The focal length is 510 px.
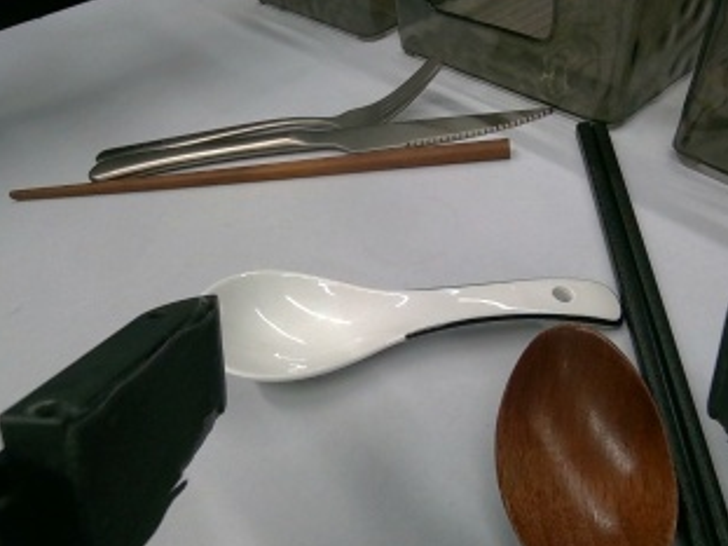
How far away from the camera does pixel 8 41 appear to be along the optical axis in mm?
461

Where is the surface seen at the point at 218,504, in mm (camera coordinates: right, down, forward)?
(-39, 64, 143)

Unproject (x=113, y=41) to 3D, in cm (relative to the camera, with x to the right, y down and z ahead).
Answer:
(-19.6, -18.3, 42.1)

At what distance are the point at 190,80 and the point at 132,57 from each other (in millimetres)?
81

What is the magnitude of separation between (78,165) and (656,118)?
296 millimetres

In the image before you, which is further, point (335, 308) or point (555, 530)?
point (335, 308)

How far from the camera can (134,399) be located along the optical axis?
6.5cm

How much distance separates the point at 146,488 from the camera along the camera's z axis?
0.222 ft

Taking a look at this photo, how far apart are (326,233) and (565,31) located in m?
0.131

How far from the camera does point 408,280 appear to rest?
18.4 centimetres

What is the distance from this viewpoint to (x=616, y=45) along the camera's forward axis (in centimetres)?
19.2

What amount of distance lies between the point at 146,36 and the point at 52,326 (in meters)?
0.293

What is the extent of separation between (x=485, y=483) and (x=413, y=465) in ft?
0.066

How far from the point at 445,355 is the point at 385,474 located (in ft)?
0.135

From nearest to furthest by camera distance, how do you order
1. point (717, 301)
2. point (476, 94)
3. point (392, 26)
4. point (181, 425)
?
1. point (181, 425)
2. point (717, 301)
3. point (476, 94)
4. point (392, 26)

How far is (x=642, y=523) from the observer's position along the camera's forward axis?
0.109m

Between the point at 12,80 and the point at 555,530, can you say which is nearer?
the point at 555,530

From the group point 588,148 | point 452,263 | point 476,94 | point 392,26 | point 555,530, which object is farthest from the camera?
point 392,26

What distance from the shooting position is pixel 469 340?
0.161 meters

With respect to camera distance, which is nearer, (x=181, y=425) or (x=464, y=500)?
(x=181, y=425)

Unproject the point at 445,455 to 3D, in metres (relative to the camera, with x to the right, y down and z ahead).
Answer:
(0.023, 0.050, 0.137)

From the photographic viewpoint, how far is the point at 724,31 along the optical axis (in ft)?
0.509

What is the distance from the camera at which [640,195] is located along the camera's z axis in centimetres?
18.7
